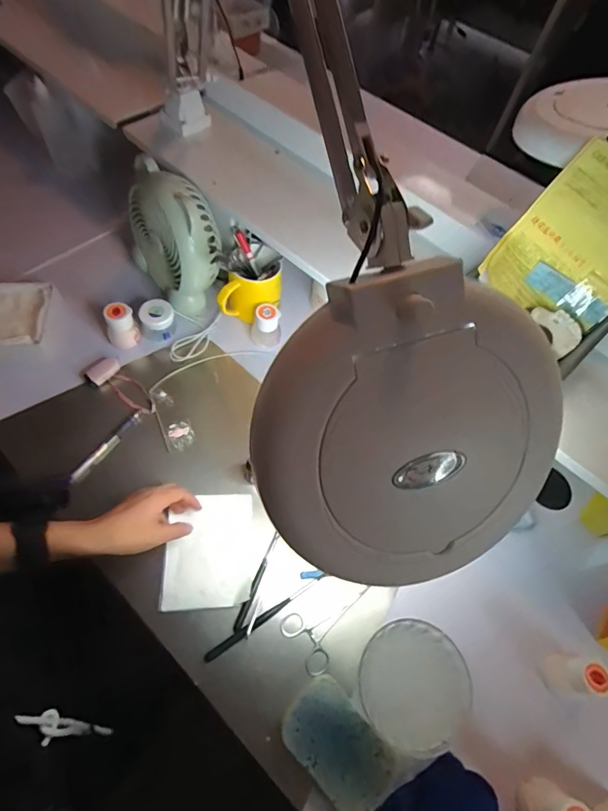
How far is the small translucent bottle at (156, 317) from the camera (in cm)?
70.4
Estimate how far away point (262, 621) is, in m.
0.51
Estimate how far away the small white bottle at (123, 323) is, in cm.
69.2
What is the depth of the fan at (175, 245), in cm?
70.6
